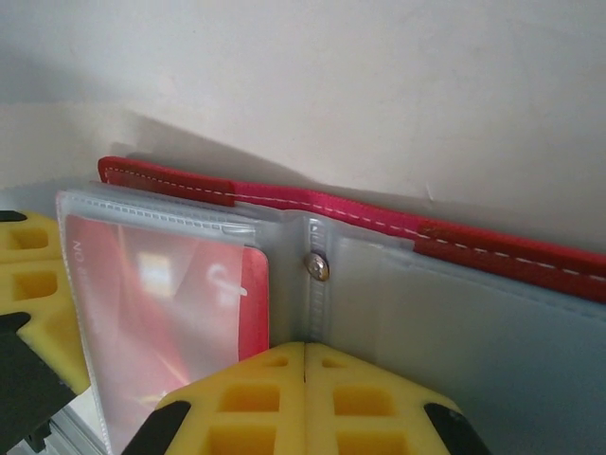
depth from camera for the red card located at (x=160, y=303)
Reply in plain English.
In this image, the depth of the red card located at (x=160, y=303) is roughly 94 millimetres.
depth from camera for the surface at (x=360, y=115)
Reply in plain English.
In this image, the depth of the surface at (x=360, y=115) is roughly 70 millimetres.
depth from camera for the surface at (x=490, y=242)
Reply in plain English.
In this image, the depth of the surface at (x=490, y=242) is roughly 61 millimetres.
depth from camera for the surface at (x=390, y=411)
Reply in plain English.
In this image, the depth of the surface at (x=390, y=411) is roughly 65 millimetres.
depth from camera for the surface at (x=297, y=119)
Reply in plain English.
In this image, the depth of the surface at (x=297, y=119) is roughly 77 millimetres.
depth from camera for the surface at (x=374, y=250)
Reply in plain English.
In this image, the depth of the surface at (x=374, y=250) is roughly 73 millimetres.
